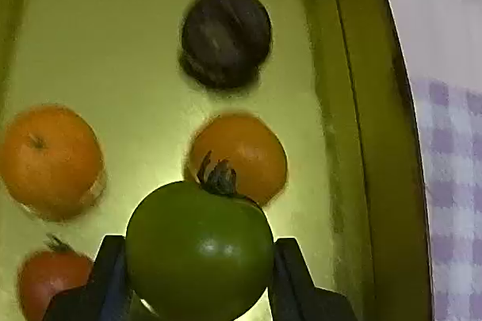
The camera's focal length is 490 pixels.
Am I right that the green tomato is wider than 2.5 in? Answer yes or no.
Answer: no
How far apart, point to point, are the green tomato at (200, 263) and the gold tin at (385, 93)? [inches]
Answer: about 4.7 in
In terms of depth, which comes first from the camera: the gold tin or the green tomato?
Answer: the green tomato
